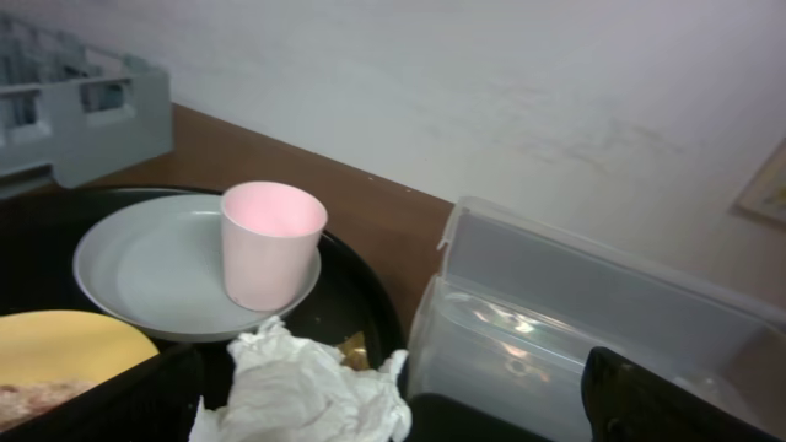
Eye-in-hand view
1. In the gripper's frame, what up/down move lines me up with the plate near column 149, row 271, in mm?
The TCP, moving up or down in the gripper's frame to center on the plate near column 149, row 271, needs to go 104 mm down.
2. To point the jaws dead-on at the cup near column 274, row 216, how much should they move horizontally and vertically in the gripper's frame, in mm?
Aligning the claw with the cup near column 274, row 216 in the gripper's own frame takes 95 mm left and 62 mm down.
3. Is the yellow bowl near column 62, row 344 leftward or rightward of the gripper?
Pretty sure it's left.
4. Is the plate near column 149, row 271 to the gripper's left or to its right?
Left, as far as I can tell.
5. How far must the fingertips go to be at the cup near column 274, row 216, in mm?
About 252 mm.
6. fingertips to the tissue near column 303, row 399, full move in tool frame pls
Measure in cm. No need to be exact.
The TCP reaches the tissue near column 303, row 399 after a tool-frame translation of 5 cm left, 11 cm down and 9 cm forward.
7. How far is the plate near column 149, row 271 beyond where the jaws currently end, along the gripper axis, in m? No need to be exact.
About 0.21 m.
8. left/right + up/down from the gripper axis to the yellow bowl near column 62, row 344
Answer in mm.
Aligning the claw with the yellow bowl near column 62, row 344 in the tool frame takes 183 mm left and 83 mm down.
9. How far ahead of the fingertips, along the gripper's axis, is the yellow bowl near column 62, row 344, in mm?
Around 98 mm to go.
